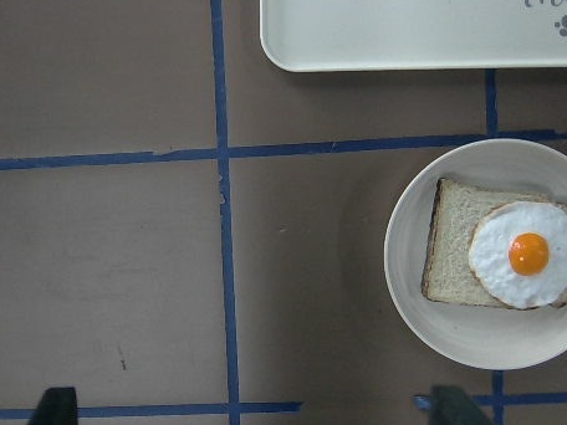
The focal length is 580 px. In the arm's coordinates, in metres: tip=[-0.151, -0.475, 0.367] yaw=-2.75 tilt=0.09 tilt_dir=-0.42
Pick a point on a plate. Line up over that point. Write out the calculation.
Plate: at (478, 336)
Spot straight below the gripper: (242, 239)
Gap right in the image ~ 0.211 m
Gap up in the image ~ -0.086 m
Image right, in the arm's axes = (cos(yaw), sin(yaw)) = (cos(-2.75), sin(-2.75)) = (-0.924, -0.382)
Image up, in the arm's axes = (-sin(yaw), cos(yaw)) = (0.382, -0.924)
Move = gap right * image right + gap up * image up = 0.211 * (-0.924, -0.382) + (-0.086) * (0.382, -0.924) = (-0.228, -0.001) m
Goal = tip + move = (-0.151, -0.475) + (-0.228, -0.001) = (-0.379, -0.476) m
Length of the move = sqrt((-0.228)**2 + (-0.001)**2) = 0.228 m
Lined up to begin with (within 0.02 m)? 0.228 >= 0.02, so no
